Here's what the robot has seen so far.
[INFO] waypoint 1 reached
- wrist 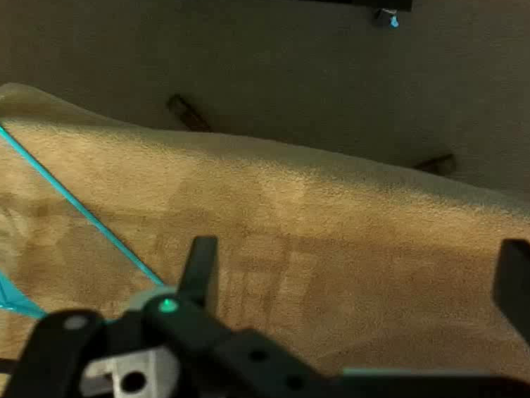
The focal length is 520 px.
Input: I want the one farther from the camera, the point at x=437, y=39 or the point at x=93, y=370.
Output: The point at x=437, y=39.
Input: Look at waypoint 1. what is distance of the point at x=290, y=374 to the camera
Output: 0.09m.
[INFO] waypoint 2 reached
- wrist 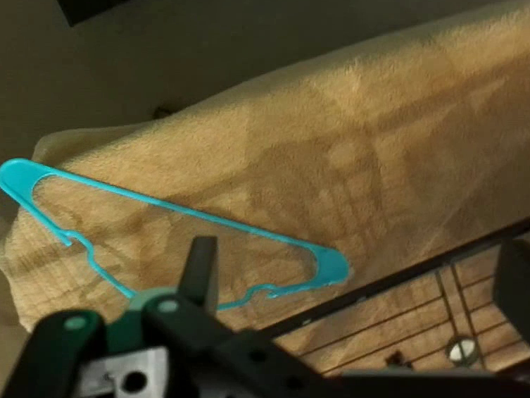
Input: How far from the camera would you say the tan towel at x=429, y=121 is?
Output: 0.62m.
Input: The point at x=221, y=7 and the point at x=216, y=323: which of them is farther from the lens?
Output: The point at x=221, y=7.
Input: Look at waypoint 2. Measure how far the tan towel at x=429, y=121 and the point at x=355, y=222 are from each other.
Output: 0.15m.
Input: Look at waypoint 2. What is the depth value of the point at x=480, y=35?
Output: 0.61m.
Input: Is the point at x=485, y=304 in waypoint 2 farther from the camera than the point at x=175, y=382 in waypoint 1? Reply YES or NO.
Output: YES.
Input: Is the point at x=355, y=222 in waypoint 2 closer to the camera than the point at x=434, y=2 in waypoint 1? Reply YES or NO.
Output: YES.
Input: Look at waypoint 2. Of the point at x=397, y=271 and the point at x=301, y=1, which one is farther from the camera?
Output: The point at x=301, y=1.
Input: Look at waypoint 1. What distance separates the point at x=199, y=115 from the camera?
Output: 1.36m.
